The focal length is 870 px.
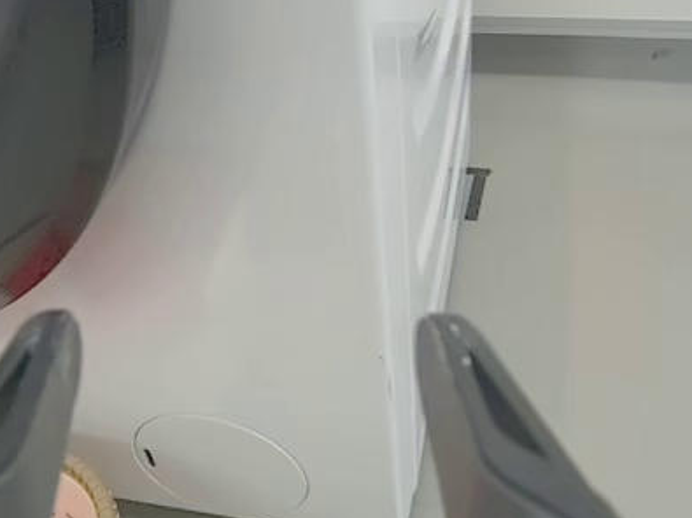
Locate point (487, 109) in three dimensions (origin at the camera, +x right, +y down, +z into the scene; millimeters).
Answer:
(139, -151, 907)

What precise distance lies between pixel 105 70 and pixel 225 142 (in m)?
0.07

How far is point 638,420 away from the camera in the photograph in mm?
611

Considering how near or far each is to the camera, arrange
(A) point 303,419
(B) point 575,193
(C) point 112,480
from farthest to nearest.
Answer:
(B) point 575,193, (C) point 112,480, (A) point 303,419

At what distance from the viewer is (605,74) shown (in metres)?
0.94

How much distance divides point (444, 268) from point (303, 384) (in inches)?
8.83

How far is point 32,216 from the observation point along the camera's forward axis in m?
0.32

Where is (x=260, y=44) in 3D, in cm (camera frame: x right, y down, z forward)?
(-3.0, -7.4, 29.8)

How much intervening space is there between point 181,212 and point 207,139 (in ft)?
0.14

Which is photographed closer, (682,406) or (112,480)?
(112,480)

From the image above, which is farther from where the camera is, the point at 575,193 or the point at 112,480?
the point at 575,193

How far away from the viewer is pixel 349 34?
29.1 centimetres

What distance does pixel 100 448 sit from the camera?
1.625 feet

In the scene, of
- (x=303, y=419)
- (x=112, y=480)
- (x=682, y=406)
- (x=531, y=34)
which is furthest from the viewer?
(x=531, y=34)

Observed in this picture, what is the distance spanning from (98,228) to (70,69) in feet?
0.37

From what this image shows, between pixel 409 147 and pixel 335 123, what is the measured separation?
77 mm

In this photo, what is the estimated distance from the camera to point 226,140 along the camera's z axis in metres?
0.33

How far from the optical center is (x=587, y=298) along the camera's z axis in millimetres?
701

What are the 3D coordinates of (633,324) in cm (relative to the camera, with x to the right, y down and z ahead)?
(20.8, 4.9, 67.7)

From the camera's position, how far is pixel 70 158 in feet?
0.97

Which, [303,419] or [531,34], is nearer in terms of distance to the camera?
[303,419]

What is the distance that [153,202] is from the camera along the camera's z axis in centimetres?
35.5

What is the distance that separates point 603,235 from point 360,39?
0.51m
